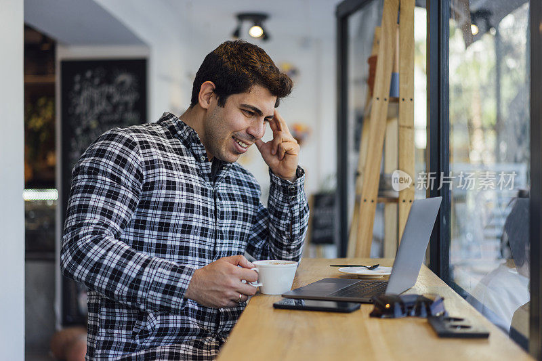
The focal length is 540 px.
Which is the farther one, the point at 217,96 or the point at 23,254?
the point at 23,254

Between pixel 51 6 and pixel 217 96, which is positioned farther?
pixel 51 6

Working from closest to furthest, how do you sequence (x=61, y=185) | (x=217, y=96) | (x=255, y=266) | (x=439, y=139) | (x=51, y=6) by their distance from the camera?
(x=255, y=266) → (x=217, y=96) → (x=439, y=139) → (x=51, y=6) → (x=61, y=185)

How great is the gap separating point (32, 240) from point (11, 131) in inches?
86.3

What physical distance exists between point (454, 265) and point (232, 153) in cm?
99

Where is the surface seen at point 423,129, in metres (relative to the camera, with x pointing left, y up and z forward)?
(-0.63, 0.21, 2.25)

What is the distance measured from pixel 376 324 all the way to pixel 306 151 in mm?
5199

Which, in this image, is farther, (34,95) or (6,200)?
(34,95)

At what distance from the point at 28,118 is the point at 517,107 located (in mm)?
4167

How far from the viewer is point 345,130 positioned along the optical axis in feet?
10.4

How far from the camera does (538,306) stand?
1.09 meters

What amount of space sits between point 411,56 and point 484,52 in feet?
1.46

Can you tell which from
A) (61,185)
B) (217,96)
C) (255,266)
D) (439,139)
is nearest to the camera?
(255,266)

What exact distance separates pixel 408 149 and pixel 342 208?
3.10 feet

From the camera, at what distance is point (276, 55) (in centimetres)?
611

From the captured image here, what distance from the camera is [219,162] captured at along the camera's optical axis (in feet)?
5.31

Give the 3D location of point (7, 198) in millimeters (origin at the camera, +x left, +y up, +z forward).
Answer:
(1050, -70, 2156)

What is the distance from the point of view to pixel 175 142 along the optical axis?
4.98 ft

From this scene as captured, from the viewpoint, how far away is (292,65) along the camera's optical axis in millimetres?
6117

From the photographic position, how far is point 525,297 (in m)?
1.41

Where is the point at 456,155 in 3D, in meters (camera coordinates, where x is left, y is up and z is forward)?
(-0.68, 0.09, 1.97)

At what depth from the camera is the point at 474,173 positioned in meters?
1.85

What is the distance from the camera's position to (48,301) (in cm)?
399
